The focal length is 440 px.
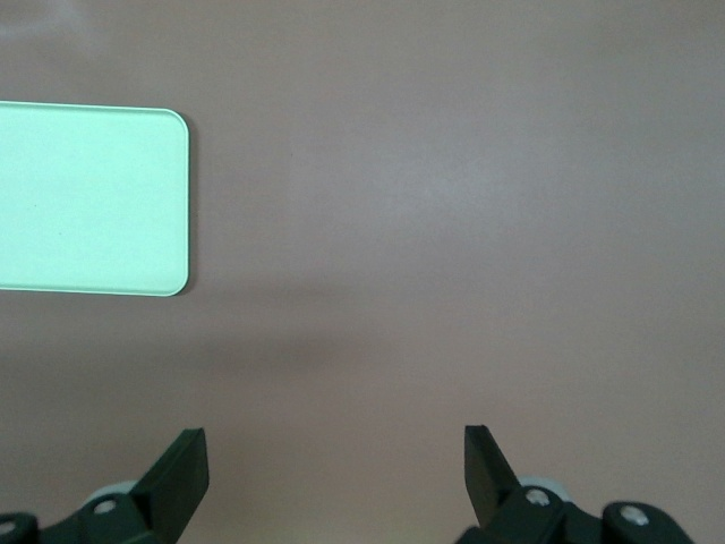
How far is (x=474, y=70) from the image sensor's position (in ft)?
2.002

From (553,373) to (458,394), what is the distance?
0.483 ft

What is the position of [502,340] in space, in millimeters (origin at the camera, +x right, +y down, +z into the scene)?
(205, 100, 654)

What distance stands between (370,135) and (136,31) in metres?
0.358

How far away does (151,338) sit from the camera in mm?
657

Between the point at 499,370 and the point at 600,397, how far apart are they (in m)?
0.164

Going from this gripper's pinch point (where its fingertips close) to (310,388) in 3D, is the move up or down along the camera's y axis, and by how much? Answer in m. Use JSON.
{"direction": "down", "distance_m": 0.114}

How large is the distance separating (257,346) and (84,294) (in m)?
0.270

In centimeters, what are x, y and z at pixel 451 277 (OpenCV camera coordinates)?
(12.6, 0.5, 64.4)

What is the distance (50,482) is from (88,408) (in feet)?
0.457

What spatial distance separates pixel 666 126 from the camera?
2.024 feet

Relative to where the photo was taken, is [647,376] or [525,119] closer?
[525,119]

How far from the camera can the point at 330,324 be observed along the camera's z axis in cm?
65.3

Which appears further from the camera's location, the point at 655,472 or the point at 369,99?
the point at 655,472

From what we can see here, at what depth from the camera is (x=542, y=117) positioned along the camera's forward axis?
0.617 m

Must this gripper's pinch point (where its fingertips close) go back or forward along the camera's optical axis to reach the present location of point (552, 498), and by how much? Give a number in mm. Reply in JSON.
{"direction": "back", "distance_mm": 62}

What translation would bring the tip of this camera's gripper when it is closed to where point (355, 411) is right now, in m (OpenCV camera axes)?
(-0.005, 0.151, 0.505)

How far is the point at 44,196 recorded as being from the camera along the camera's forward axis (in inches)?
24.79

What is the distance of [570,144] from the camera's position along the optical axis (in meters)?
0.621

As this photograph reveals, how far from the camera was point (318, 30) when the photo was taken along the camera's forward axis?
1.986ft

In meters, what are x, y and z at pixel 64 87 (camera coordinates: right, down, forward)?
(-0.427, -0.264, 0.615)

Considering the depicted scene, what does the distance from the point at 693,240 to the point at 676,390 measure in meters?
0.228

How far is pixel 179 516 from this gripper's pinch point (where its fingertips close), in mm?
58

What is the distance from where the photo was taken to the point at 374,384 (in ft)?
2.176

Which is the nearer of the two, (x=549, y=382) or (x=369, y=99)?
(x=369, y=99)
